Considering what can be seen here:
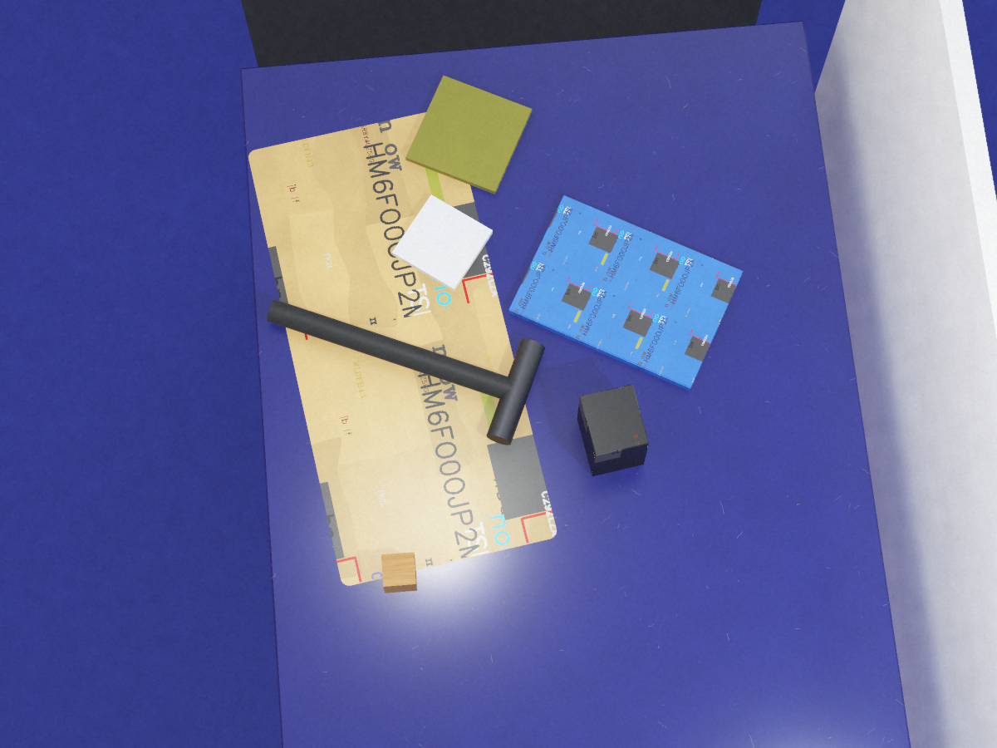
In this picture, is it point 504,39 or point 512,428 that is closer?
point 512,428

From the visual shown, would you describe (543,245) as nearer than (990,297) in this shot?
No

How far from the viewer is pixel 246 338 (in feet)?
10.263

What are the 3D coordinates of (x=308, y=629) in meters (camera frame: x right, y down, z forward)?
(-0.192, 0.259, 2.155)

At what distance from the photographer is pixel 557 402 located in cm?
222.4

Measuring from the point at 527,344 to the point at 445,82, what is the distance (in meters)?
0.319

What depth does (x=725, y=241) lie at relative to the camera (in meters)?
2.276

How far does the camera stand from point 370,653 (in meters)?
2.148

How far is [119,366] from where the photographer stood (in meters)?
3.116

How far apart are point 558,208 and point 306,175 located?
0.906 feet

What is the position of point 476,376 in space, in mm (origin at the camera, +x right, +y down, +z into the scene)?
(-23, 2, 2206)

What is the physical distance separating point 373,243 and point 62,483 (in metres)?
0.977

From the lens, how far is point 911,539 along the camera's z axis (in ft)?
7.370

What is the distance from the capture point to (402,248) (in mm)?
2266

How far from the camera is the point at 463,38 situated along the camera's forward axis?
8.899 feet

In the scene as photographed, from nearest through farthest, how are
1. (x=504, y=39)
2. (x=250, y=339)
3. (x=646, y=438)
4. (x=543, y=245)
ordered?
(x=646, y=438), (x=543, y=245), (x=504, y=39), (x=250, y=339)

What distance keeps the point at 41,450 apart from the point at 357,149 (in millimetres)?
989

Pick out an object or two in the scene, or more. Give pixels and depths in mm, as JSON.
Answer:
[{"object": "box", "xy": [612, 430], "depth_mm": 2128}, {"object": "tile", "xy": [469, 135], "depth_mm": 2304}]
